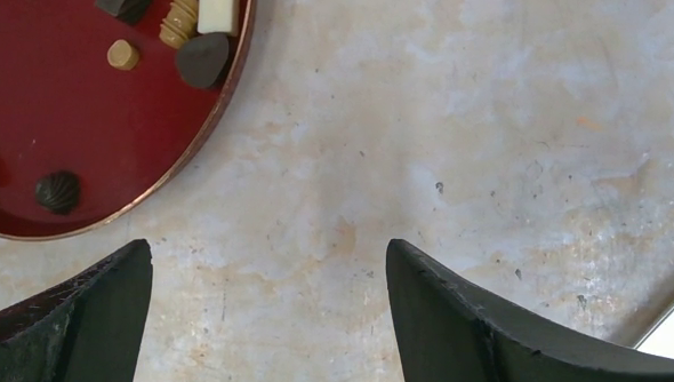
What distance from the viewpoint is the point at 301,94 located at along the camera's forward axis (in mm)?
281

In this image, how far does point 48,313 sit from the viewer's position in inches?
3.28

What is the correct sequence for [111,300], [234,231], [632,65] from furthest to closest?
[234,231], [632,65], [111,300]

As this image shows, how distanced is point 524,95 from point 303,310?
162 mm

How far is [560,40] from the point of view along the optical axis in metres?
0.254

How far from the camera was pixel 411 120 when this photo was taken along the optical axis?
0.268 m

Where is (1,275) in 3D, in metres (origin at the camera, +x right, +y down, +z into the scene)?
(-0.236, 0.060, 0.324)

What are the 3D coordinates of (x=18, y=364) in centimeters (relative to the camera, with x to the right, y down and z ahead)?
(-4.5, 2.5, 6.6)

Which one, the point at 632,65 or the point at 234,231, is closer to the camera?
the point at 632,65

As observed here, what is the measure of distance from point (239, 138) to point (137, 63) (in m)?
0.086

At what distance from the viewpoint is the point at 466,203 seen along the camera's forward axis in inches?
10.26

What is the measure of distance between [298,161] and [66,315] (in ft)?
0.662

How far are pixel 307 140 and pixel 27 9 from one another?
0.228 meters

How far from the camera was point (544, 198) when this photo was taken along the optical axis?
253 mm

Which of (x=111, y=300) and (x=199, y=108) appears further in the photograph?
(x=199, y=108)

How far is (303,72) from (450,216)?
114mm

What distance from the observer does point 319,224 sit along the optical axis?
0.277 meters

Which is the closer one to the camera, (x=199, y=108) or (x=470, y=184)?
(x=470, y=184)

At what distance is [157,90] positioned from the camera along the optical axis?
0.973 feet

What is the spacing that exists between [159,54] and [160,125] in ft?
0.147

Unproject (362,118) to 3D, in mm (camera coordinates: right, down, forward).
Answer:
(13, -40, 273)

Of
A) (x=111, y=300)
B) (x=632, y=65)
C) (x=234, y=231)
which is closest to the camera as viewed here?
(x=111, y=300)

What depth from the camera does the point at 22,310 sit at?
86 mm
